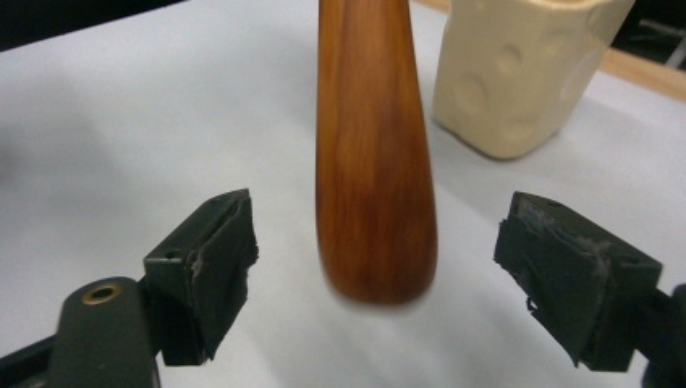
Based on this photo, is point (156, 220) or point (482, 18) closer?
point (482, 18)

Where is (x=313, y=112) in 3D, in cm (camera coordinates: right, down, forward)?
(-2.5, -7.0, 30.4)

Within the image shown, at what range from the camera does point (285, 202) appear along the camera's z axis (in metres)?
0.24

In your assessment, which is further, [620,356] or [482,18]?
[482,18]

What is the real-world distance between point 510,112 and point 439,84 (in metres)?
0.06

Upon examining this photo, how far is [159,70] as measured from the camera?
0.36m

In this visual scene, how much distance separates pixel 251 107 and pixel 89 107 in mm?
153

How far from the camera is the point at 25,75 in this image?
36.6 centimetres

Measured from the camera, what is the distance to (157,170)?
0.27 m

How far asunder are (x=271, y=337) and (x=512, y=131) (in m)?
0.19

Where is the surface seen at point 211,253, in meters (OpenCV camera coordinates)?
(-0.028, 0.012, 0.074)

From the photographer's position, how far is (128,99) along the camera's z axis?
330 mm

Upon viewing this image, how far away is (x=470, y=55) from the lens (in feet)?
0.72

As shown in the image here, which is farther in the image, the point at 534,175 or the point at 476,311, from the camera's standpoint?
the point at 534,175

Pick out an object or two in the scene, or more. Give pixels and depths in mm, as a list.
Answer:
- cream dimpled cup (516, 73): 202 mm
- handle (372, 162): 81 mm

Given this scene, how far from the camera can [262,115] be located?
304 mm

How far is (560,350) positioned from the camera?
0.17 meters

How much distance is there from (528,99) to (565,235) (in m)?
0.16
